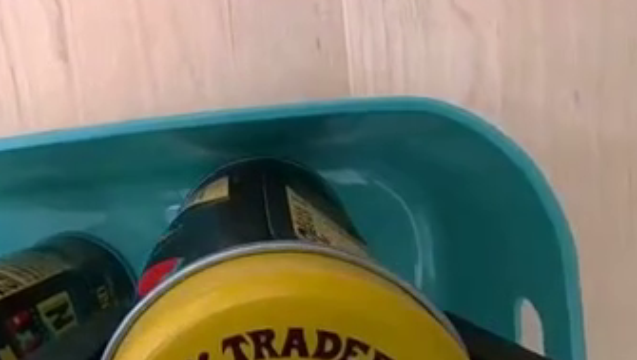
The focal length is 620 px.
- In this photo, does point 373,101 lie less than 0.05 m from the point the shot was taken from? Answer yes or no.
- no
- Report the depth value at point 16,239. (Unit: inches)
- 7.9 in
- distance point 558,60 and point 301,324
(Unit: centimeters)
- 16.1 cm
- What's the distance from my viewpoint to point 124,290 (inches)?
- 7.7 in
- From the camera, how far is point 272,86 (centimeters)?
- 20.1 cm
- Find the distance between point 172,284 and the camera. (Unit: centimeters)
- 7.0 cm
